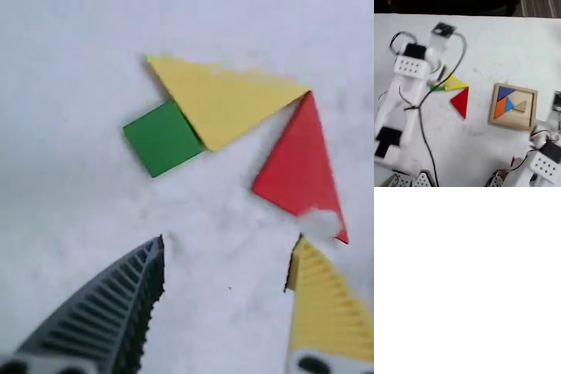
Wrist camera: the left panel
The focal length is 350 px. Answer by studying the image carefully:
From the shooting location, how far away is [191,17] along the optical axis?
202mm

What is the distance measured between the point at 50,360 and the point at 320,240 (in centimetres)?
18.7

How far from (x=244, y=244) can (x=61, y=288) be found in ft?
0.41

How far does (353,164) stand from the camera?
0.21m

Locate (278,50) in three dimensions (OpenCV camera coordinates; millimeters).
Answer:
(52, -78, 204)

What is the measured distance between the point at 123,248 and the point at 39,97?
106 mm

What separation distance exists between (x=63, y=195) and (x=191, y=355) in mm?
138

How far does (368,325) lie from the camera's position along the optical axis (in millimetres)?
87

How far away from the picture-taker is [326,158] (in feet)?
0.67

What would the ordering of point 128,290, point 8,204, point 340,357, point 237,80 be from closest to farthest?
1. point 340,357
2. point 128,290
3. point 237,80
4. point 8,204

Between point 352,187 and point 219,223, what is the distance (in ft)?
0.28

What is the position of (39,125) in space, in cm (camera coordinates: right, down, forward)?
(-9.0, -3.8, 21.6)

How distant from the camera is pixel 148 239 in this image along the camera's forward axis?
0.746 feet

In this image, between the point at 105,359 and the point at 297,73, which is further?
the point at 297,73

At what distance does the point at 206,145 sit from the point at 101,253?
0.10 meters

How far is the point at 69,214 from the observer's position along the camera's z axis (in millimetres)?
226

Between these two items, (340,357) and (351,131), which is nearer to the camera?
(340,357)

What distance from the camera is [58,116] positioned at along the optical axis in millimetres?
215

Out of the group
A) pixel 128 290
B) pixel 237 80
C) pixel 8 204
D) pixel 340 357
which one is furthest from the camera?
pixel 8 204

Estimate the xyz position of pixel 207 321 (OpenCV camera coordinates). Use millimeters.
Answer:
(14, 90, 237)

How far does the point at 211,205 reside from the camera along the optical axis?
0.728ft

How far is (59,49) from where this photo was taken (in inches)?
8.16

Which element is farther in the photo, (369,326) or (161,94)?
(161,94)
